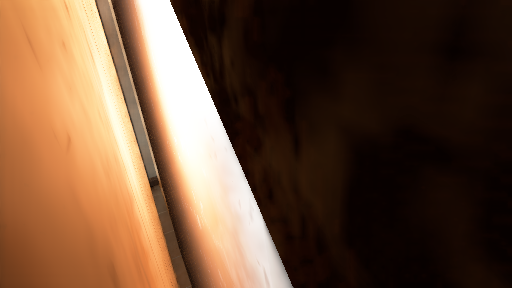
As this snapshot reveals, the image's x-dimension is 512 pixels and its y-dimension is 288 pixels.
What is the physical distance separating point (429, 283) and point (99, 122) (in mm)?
217

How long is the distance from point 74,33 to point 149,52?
32.0 cm

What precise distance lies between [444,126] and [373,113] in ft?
0.064

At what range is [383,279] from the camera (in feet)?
0.308

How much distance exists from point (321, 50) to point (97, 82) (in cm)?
27.7

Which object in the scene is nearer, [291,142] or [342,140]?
[342,140]

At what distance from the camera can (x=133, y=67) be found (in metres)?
1.179

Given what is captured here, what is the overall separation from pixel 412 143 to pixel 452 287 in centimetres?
3.7

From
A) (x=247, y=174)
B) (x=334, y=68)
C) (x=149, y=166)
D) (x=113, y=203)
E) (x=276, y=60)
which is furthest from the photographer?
(x=149, y=166)

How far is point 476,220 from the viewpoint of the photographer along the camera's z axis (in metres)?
0.061

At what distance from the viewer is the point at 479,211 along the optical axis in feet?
0.196

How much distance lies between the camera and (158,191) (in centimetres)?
299.3

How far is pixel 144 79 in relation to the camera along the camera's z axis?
80.7cm

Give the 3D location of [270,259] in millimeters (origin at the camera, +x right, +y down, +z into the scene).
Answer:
(10, 80, 198)

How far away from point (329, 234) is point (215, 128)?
14.6 cm

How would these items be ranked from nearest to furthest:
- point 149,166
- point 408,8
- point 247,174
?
point 408,8
point 247,174
point 149,166

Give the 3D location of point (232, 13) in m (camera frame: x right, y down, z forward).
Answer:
(-0.012, -0.066, 0.146)

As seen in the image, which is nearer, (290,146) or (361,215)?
(361,215)

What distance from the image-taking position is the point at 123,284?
0.124 m

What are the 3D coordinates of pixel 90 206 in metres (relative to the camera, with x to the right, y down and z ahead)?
(-0.061, 0.023, 0.106)

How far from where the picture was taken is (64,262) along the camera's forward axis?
65 mm

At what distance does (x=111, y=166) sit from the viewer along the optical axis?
205mm
